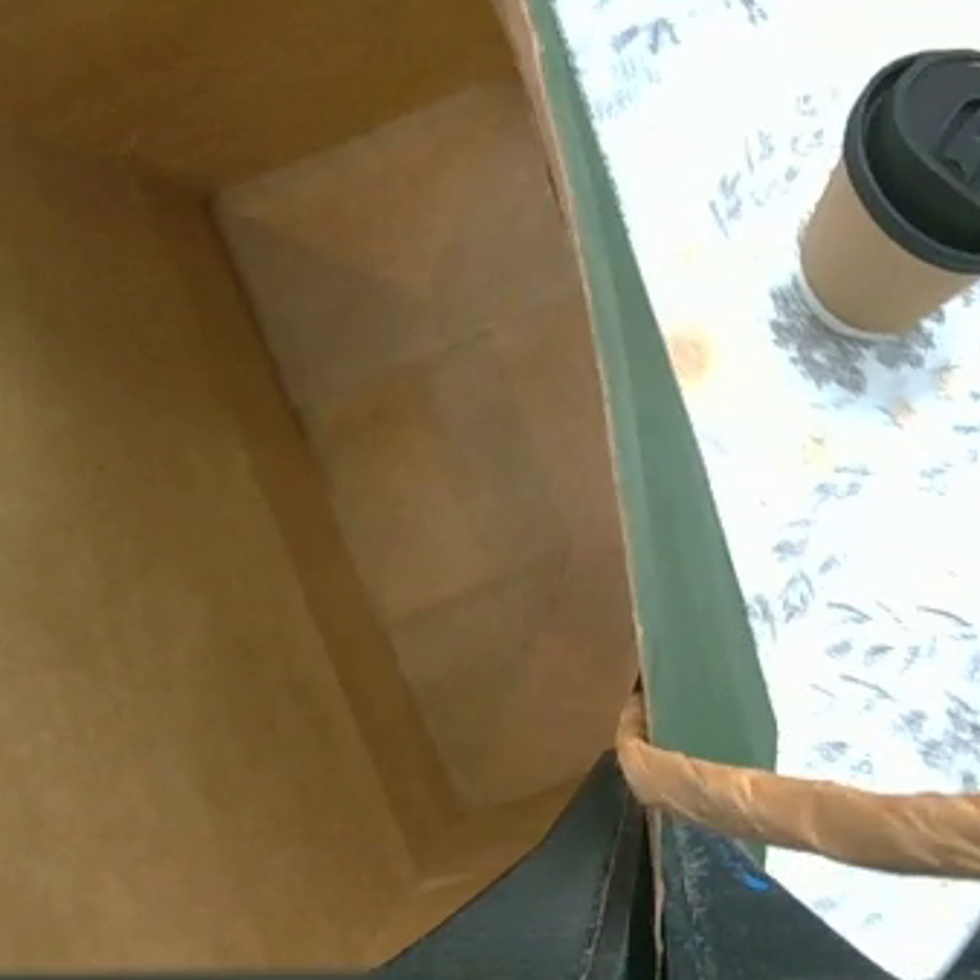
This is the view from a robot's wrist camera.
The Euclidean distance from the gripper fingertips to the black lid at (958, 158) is 33.9 cm.
